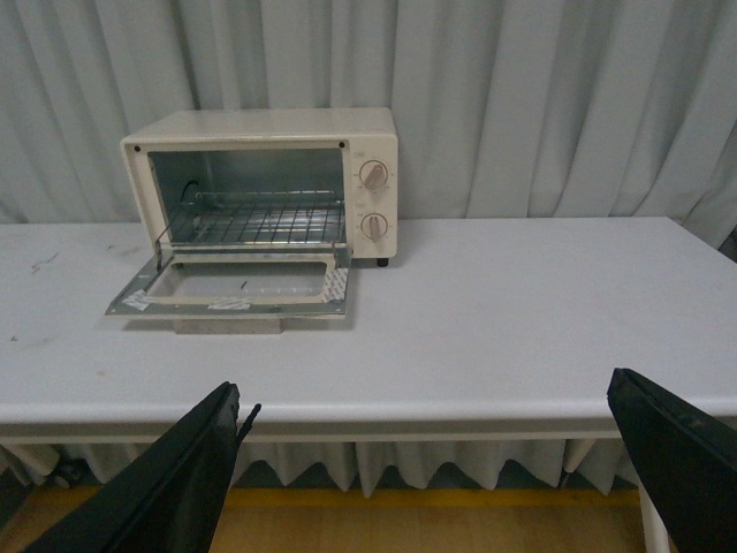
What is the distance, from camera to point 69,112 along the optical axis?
0.741 m

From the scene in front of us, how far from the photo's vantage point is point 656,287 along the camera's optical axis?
0.655 m

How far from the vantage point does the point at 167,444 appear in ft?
0.260

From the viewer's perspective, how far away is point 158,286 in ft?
1.991

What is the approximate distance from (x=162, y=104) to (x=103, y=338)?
0.389 m

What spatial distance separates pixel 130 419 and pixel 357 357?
0.243 meters

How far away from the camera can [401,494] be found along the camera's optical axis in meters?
1.078

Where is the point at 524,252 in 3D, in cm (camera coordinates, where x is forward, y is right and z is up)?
(75.8, 25.7, 4.8)

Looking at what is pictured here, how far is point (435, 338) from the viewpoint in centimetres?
55.1

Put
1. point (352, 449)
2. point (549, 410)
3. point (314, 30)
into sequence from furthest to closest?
point (352, 449) → point (314, 30) → point (549, 410)

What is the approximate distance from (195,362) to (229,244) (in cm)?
19.2

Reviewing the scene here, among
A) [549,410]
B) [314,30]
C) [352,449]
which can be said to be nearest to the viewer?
[549,410]

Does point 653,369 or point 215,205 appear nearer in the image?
point 653,369

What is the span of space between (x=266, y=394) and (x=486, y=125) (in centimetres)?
54.4

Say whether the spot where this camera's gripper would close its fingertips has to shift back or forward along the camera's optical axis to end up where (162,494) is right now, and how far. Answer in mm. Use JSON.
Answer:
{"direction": "back", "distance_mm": 30}

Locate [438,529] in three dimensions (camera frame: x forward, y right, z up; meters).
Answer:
(1.014, 0.154, -0.550)

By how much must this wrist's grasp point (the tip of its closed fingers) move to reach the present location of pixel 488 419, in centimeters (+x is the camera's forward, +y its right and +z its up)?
(36.0, 11.3, -11.6)

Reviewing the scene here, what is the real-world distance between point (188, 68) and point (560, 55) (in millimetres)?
585

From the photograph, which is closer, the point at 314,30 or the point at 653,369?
the point at 653,369

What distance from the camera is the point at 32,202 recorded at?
83.7cm

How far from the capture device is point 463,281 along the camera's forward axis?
2.209 ft

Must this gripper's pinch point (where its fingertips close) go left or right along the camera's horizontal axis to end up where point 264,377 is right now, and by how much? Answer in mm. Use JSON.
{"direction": "left", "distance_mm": 123}

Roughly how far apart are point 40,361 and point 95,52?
478 mm

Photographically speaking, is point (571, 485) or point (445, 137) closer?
point (445, 137)

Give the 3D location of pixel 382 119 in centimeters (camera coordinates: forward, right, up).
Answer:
(66.6, 2.0, 23.7)

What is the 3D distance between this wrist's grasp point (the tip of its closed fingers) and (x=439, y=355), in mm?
433

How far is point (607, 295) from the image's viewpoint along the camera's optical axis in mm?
635
